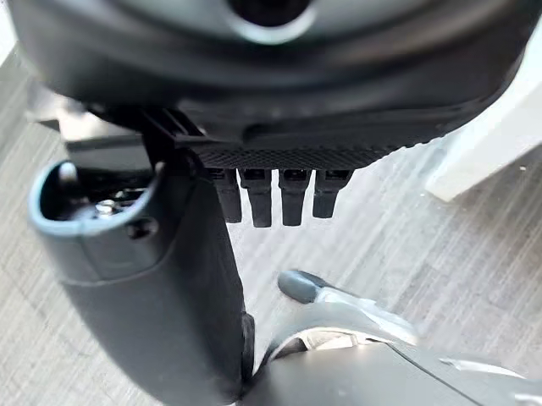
Let me know the depth of the spot at column 467, row 301. [millimetres]

522

How far from the camera would you say the spot at column 449, row 223 is? [millimetres]

542

Please compute the straight-line distance between the spot at column 454, row 54 and the spot at column 467, row 301. [millimetres]

635

